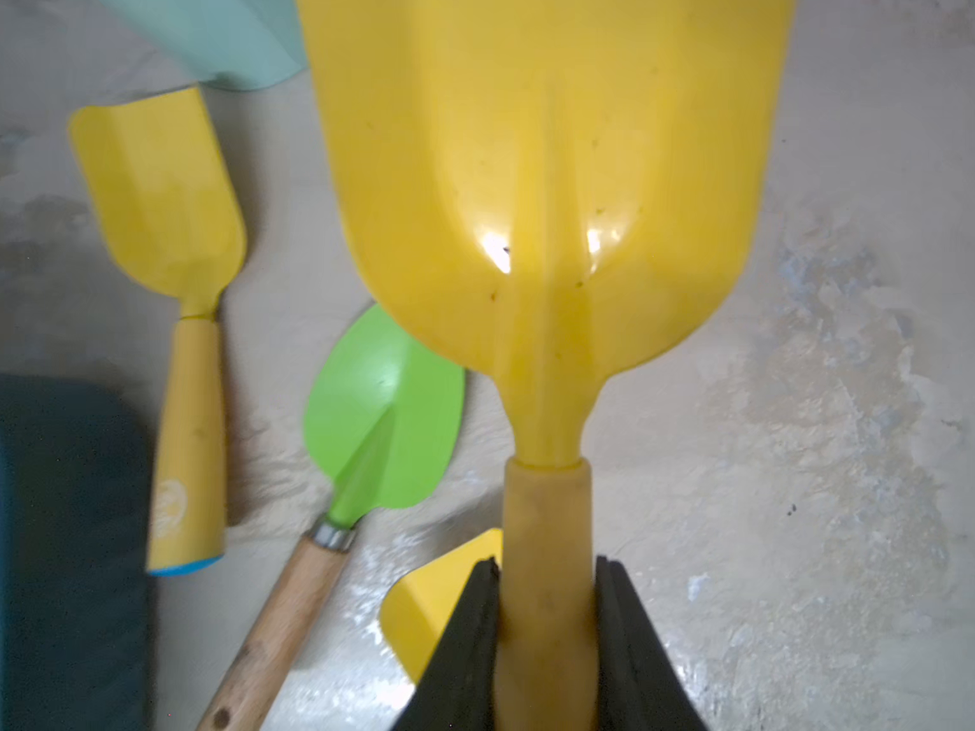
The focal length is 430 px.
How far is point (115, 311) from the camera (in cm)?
22.4
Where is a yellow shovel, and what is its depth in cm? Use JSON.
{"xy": [144, 146], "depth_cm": 21.4}
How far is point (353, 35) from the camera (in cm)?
8.2
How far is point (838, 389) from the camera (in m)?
0.20
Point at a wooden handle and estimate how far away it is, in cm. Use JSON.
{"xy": [263, 660], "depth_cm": 17.8}
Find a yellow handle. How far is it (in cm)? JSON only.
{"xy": [192, 448], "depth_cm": 19.0}
